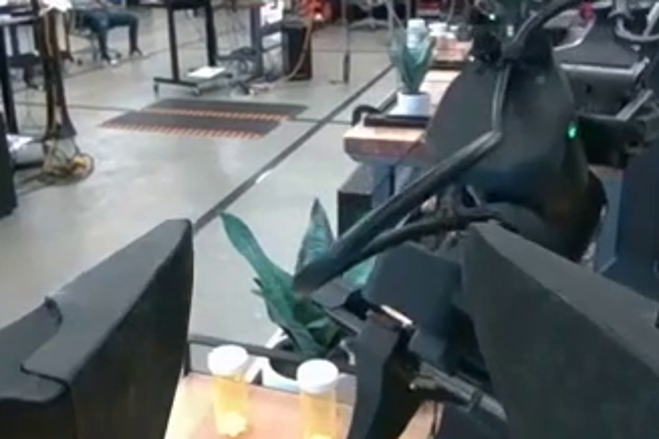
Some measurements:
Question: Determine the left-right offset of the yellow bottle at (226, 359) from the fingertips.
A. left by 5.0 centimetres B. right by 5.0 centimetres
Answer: A. left by 5.0 centimetres

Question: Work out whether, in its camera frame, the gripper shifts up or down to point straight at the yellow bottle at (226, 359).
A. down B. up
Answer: A. down

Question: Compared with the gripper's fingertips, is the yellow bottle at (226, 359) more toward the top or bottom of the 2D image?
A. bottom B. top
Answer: A. bottom

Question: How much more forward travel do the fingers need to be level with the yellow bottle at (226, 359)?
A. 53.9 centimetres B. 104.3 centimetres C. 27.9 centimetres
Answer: C. 27.9 centimetres

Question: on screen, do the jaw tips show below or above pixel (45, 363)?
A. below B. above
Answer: B. above

